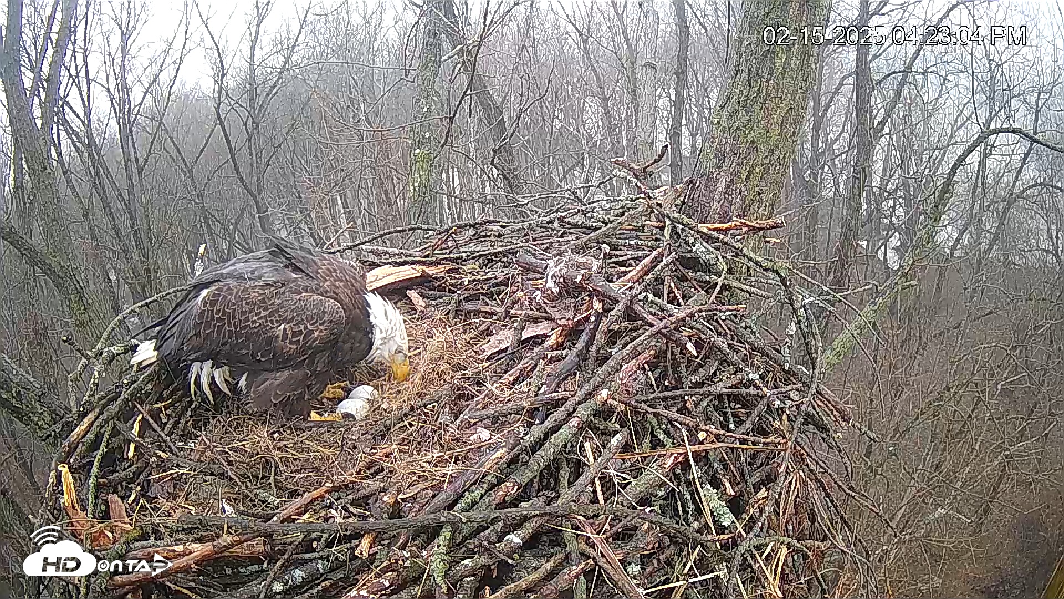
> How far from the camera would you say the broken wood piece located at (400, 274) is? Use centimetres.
240.6cm.
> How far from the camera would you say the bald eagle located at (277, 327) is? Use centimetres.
198.5cm.
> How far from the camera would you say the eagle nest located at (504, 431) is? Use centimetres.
172.8cm.
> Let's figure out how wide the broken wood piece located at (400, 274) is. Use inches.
1.9in.
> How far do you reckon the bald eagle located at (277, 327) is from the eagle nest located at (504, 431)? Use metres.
0.674m.
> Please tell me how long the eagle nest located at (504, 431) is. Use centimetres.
172.2cm.
